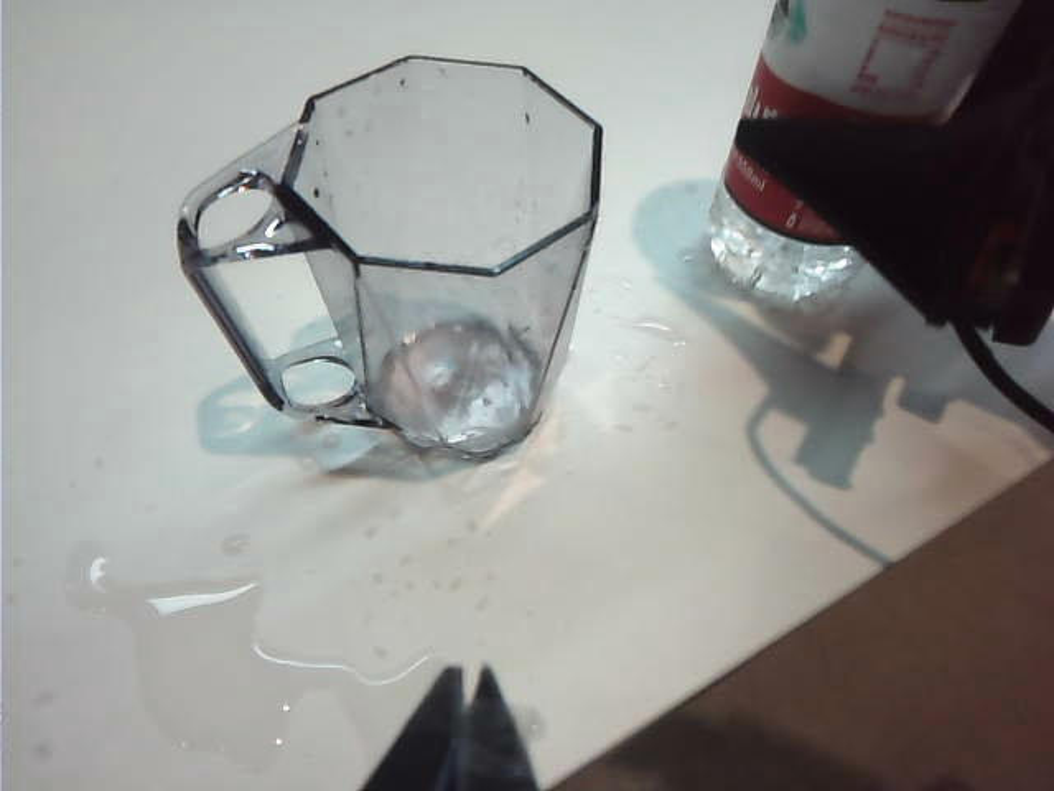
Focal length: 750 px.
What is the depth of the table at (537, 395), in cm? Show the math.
Physical span ≈ 35.4 cm
Edges: (12, 395), (997, 395)
Apparent span = 997 − 12 = 985 px
Depth = focal length × physical span / apparent span = 750 × 35.4 / 985 = 27.0 cm
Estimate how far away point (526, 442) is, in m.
0.260
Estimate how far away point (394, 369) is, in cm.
20.7
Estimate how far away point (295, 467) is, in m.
0.249
